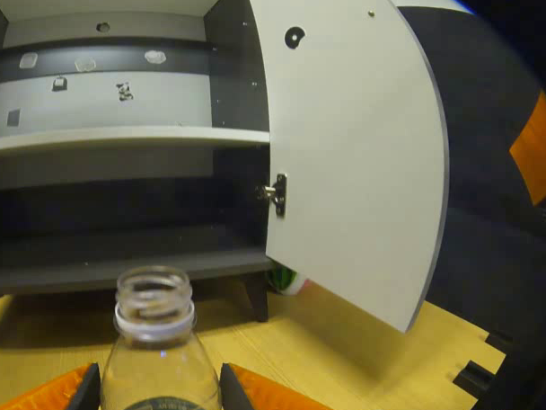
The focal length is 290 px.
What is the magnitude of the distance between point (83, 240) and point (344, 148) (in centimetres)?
44.3

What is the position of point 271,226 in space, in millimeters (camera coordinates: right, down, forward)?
(-2, 33, 410)

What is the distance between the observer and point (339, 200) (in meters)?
0.31

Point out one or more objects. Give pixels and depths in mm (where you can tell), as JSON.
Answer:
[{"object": "bottle", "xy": [162, 387], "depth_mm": 84}, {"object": "cabinet", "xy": [101, 145]}, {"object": "wooden table", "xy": [377, 352], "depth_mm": 394}]

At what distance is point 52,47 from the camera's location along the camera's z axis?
0.41 metres

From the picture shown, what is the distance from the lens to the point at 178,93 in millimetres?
592

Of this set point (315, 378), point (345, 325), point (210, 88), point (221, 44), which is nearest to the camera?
point (315, 378)

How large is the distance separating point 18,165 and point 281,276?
1.921ft

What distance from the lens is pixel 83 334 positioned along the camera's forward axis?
12.55 inches

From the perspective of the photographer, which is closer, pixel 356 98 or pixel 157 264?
pixel 356 98

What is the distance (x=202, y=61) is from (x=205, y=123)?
0.18 metres

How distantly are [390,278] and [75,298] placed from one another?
0.51m

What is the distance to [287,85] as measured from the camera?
36.4 centimetres

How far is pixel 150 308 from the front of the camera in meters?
0.09

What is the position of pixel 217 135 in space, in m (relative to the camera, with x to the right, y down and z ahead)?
(-0.066, -0.103, 0.361)

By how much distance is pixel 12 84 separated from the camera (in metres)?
0.37

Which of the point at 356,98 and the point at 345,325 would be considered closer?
the point at 356,98

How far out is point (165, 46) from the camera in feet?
1.82
